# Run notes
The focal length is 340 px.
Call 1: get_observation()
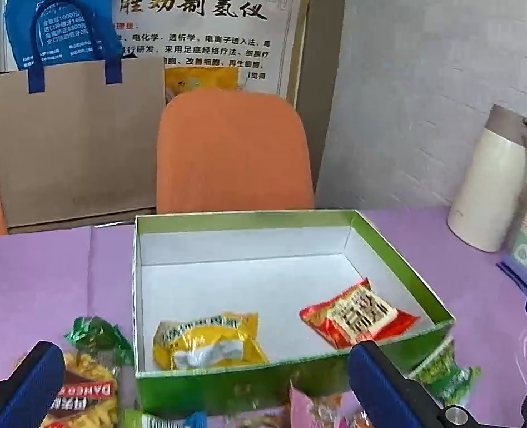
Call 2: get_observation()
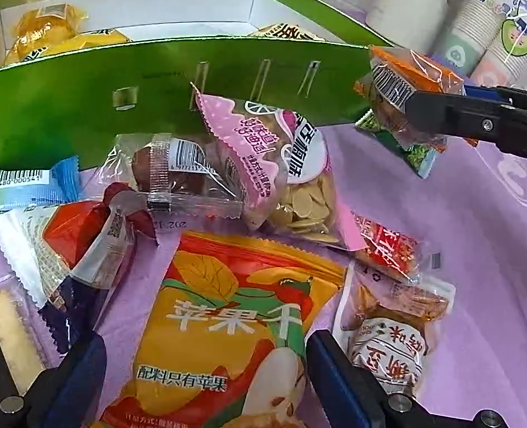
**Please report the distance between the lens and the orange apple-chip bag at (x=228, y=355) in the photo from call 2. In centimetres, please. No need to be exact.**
10 centimetres.

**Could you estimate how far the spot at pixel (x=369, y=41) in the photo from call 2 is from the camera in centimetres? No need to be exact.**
Its depth is about 25 centimetres.

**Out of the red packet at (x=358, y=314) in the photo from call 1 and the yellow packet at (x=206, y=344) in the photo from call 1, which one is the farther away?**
My answer is the red packet.

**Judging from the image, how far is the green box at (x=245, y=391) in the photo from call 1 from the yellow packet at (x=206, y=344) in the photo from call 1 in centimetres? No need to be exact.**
The distance is about 5 centimetres.

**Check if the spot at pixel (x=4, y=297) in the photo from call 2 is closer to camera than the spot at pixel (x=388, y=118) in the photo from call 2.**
yes

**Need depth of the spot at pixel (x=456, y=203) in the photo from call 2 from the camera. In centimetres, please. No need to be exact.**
Roughly 24 centimetres.

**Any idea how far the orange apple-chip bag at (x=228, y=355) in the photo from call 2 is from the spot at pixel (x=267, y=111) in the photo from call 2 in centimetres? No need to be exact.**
10 centimetres

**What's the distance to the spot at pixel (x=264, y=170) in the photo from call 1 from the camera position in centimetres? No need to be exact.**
Its depth is about 78 centimetres.

